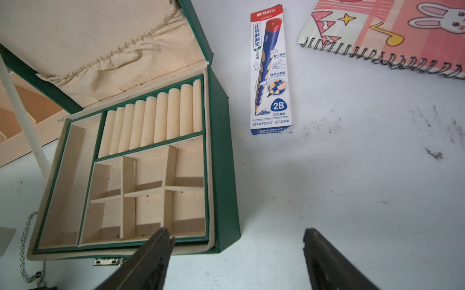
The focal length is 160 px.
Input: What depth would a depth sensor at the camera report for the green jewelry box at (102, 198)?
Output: 0.187 meters
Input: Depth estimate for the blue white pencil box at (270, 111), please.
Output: 0.193 meters
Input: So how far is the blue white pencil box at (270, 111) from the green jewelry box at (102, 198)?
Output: 0.216 meters
